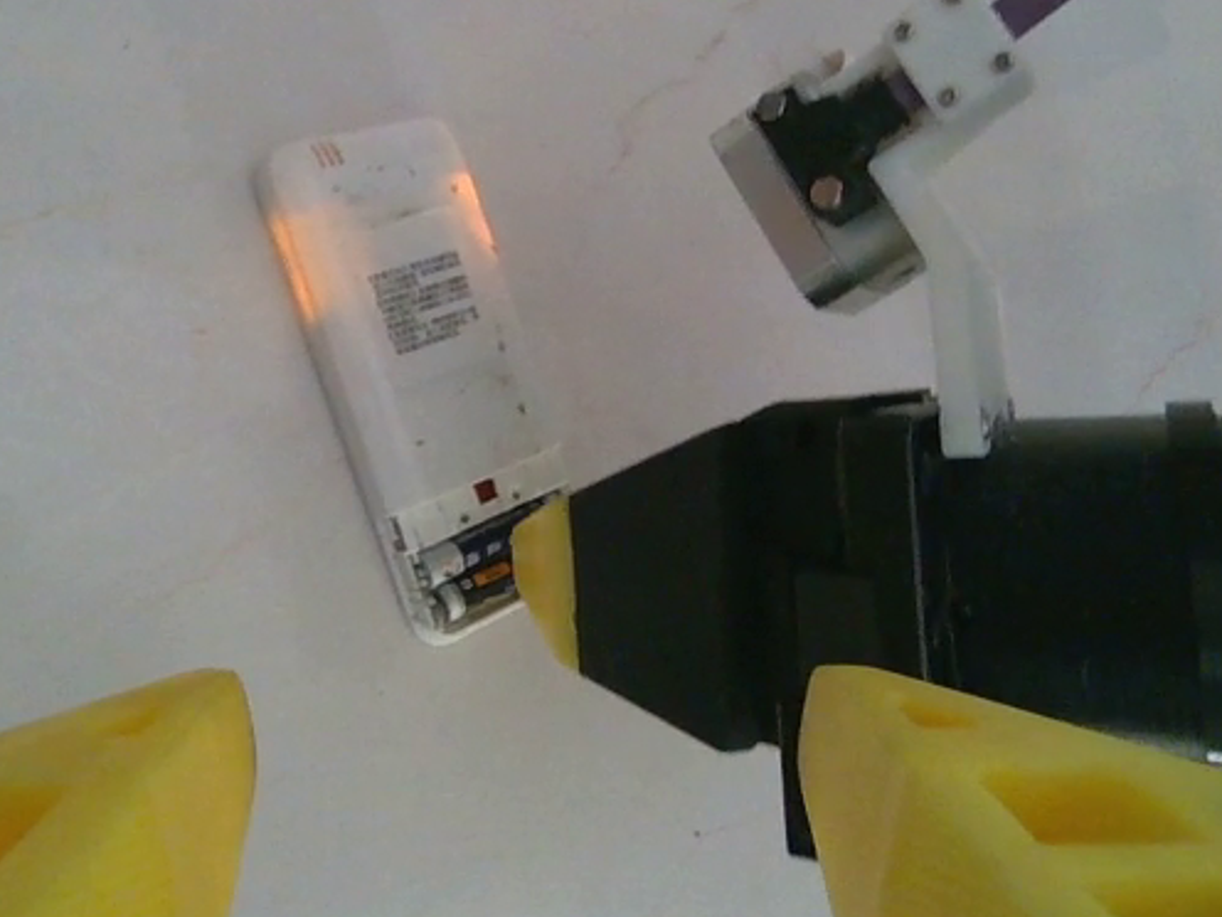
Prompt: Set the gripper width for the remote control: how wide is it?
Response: Approximately 2.0 in

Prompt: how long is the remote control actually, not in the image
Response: Approximately 4.9 in

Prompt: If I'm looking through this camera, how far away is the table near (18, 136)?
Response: Approximately 8.5 in

